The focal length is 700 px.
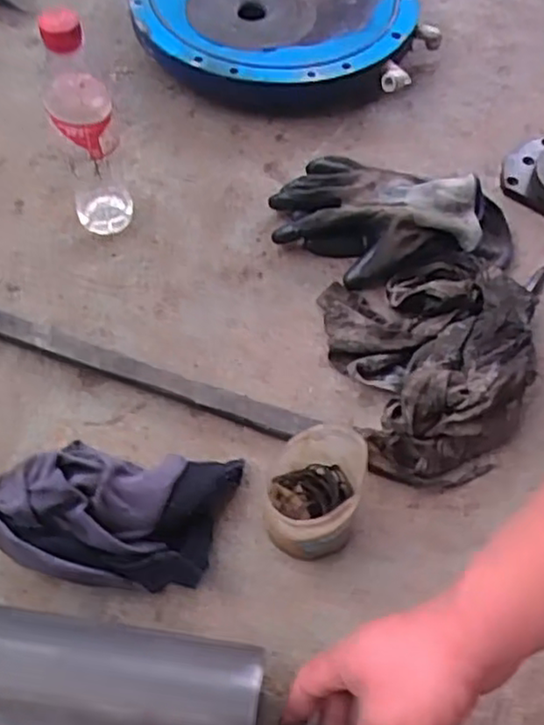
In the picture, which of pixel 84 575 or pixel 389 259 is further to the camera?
pixel 389 259

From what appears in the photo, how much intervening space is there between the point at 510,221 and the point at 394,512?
0.379 meters

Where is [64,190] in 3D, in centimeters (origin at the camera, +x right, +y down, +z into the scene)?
(-23.8, -19.7, 81.8)

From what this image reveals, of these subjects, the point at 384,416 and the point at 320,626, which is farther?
the point at 384,416

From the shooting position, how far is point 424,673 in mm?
371

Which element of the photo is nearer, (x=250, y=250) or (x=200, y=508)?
(x=200, y=508)

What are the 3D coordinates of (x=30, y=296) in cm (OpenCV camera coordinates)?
(-24.4, -6.6, 71.4)

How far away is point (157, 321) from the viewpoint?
69.8 cm

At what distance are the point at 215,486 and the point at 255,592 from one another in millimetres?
91

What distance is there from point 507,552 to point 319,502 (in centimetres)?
20.8

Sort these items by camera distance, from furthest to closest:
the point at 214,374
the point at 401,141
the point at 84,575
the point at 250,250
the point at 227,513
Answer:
the point at 401,141 → the point at 250,250 → the point at 214,374 → the point at 227,513 → the point at 84,575

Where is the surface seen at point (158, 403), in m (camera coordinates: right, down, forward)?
(-0.104, 0.038, 0.646)

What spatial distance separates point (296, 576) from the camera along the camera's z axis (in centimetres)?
55.9

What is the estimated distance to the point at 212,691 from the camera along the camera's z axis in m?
0.449

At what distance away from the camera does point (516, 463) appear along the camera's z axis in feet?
2.027

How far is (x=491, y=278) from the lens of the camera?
0.668m

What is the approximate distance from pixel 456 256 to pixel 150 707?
0.510 metres

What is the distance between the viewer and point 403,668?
37.6 cm

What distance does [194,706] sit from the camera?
44.1 cm

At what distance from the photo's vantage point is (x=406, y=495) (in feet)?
1.959

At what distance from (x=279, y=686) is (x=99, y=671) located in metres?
0.136

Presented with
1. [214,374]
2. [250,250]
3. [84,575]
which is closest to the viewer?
[84,575]

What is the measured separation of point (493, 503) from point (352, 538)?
0.429 feet
